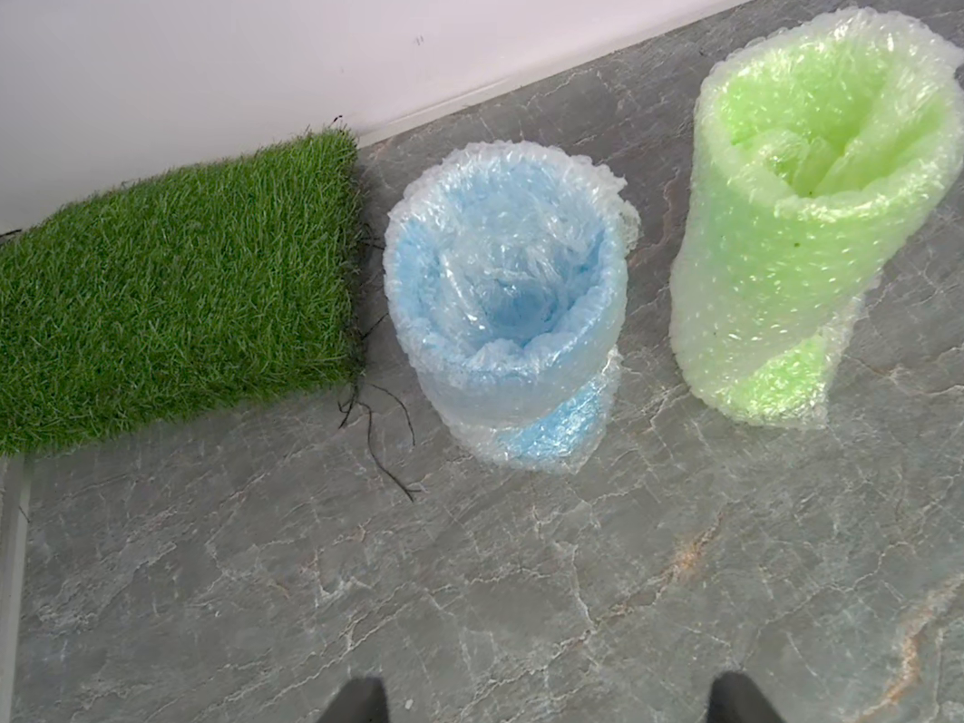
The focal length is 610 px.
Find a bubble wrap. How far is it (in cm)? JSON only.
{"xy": [831, 114], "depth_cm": 24.9}
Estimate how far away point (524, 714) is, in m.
0.323
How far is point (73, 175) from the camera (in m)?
0.503
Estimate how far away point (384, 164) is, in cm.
49.3
